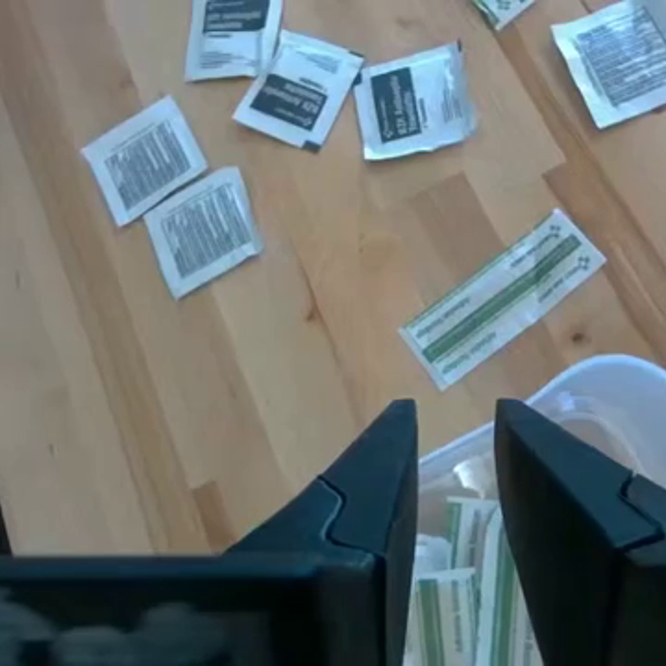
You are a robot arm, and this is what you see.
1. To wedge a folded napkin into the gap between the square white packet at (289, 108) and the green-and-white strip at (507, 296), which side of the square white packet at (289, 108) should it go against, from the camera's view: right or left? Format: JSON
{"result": "right"}
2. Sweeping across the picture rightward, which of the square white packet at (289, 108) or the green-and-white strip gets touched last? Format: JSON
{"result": "the green-and-white strip"}
